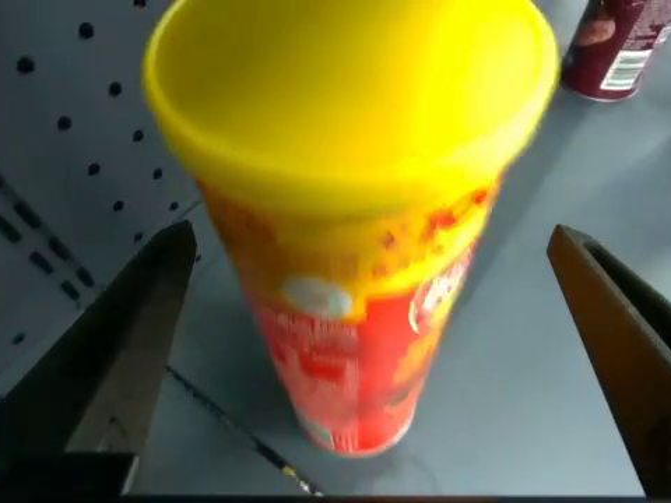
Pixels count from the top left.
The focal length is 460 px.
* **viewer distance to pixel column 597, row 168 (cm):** 34.6
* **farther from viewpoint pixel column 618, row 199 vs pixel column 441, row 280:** pixel column 618, row 199
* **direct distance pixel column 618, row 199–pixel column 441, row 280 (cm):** 29.2
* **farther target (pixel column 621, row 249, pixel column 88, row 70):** pixel column 621, row 249
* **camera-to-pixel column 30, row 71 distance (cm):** 17.1
